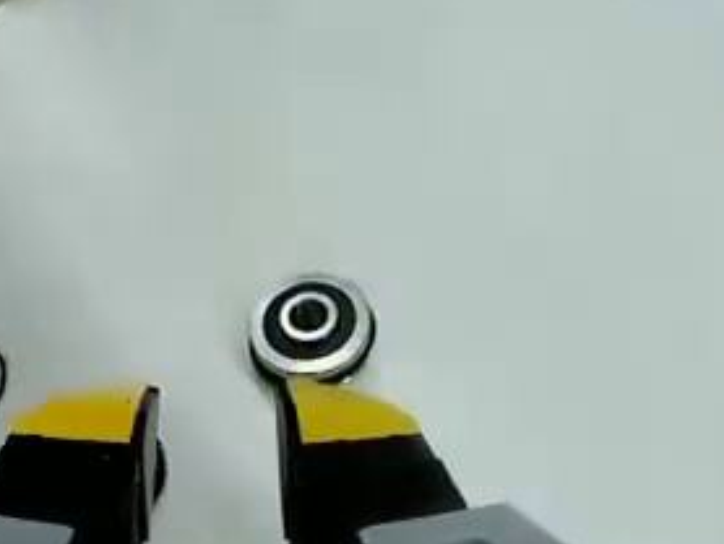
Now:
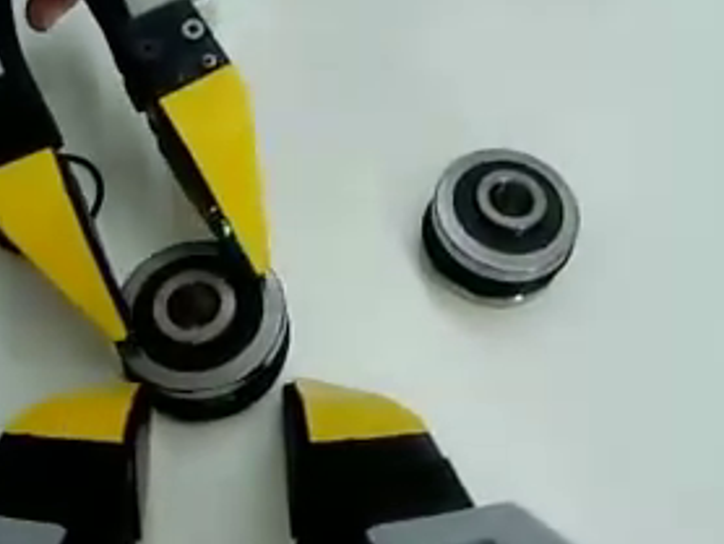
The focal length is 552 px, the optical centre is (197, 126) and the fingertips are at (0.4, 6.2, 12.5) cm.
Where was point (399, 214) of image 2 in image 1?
[231, 336]
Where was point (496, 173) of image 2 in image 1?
[294, 297]
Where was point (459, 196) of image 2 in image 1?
[267, 322]
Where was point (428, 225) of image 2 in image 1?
[251, 343]
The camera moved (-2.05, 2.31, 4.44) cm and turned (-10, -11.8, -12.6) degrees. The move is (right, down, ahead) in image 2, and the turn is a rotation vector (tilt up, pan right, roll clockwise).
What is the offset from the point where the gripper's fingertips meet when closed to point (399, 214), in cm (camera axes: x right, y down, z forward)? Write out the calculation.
Same point in image 1: (231, 336)
Lens distortion: too large to triangulate
Estimated depth: about 15.4 cm
Right of the camera: about 6.0 cm
Down from the camera: about 2.6 cm
Offset = (right, down, depth) - fingertips = (6.0, 2.6, 15.4) - (0.4, 6.2, 12.5) = (5.6, -3.6, 2.9) cm
Would the fingertips close on that exact spot? no
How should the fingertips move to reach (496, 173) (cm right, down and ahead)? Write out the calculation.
Same point in image 1: (294, 297)
Lens distortion: too large to triangulate
Estimated depth: about 13.1 cm
Right of the camera: about 7.9 cm
Down from the camera: about 1.2 cm
Offset = (right, down, depth) - fingertips = (7.9, 1.2, 13.1) - (0.4, 6.2, 12.5) = (7.5, -5.0, 0.6) cm
Would the fingertips close on that exact spot? no
